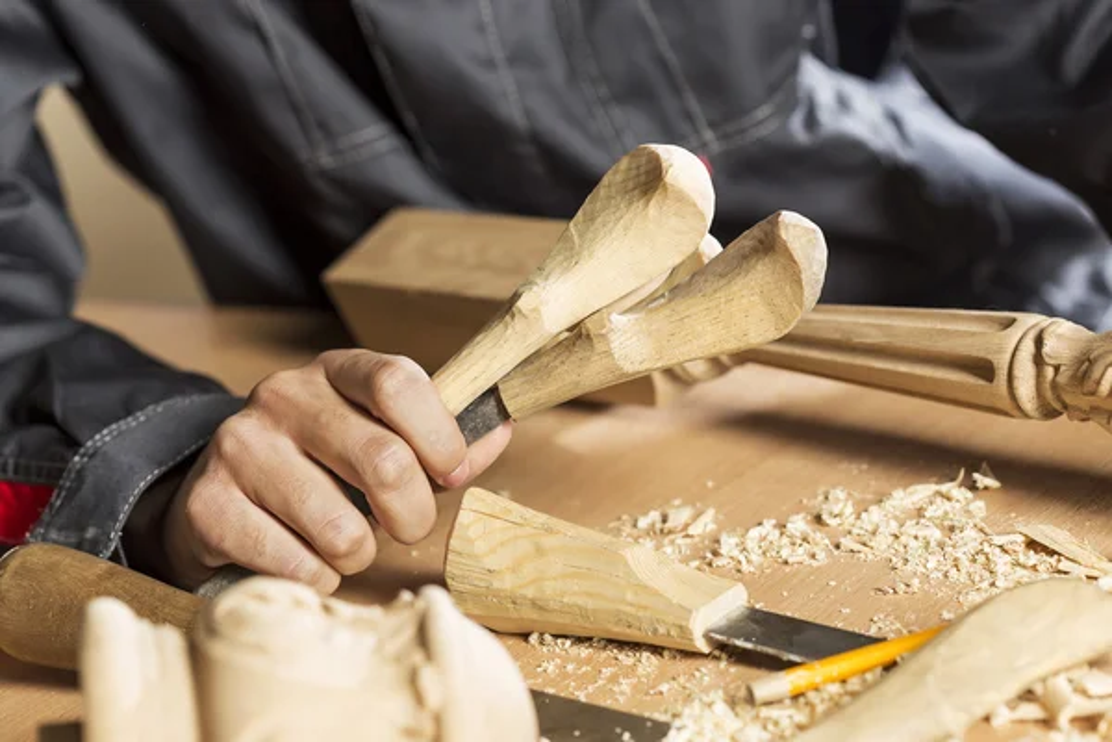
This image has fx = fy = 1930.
- the wooden block width, estimated: 8 cm
- more remote of the wooden block and the yellow pencil at (834, 668): The wooden block
- the chisel at (608, 588) aperture needed: 4 cm
- the light wood handle at (684, 319) length: 14 cm
